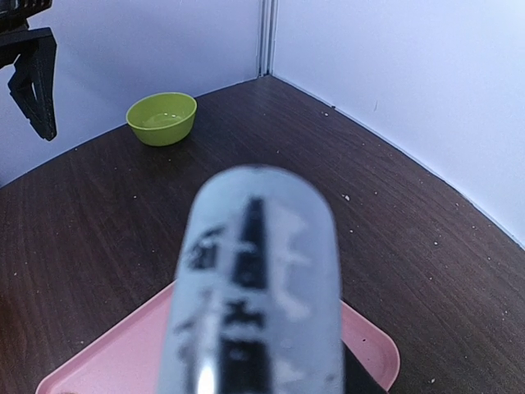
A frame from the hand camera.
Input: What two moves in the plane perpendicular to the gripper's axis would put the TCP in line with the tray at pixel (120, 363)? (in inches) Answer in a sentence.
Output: The alignment correction needed for the tray at pixel (120, 363) in gripper coordinates is 5.4 in left and 5.3 in down.
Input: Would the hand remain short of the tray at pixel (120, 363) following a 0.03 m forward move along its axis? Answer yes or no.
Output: Yes
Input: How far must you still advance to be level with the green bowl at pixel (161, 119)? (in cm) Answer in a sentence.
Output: In the pointing direction, the distance still to close between the jaws and the green bowl at pixel (161, 119) is 39.1 cm.
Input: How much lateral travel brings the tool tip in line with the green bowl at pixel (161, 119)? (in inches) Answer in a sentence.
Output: The sideways correction needed to align the end effector with the green bowl at pixel (161, 119) is 7.2 in left.
